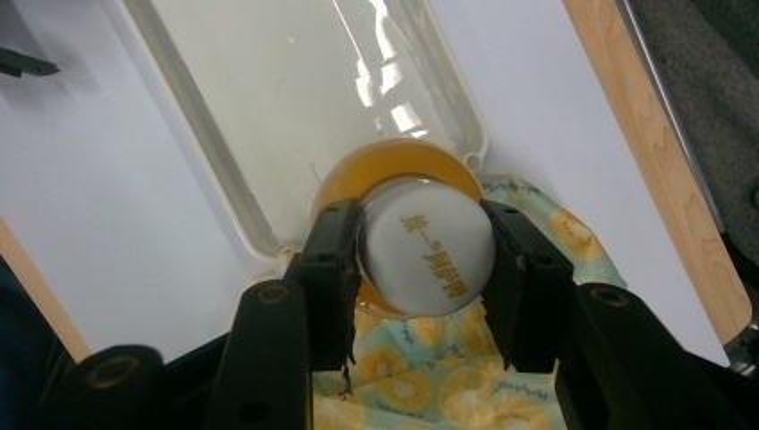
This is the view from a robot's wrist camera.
Question: Okay, the fruit-print bag at pixel (430, 380) versus the white cap: which one's closer to the camera? Tell me briefly.
Answer: the white cap

Question: Not the length, the width: how wide is the white cap? Tell me briefly.
Answer: About 1.2 inches, judging by the image.

